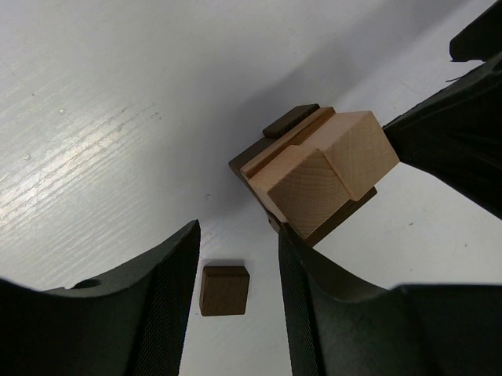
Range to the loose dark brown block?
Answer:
~19.9 cm
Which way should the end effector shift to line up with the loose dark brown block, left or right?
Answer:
Left
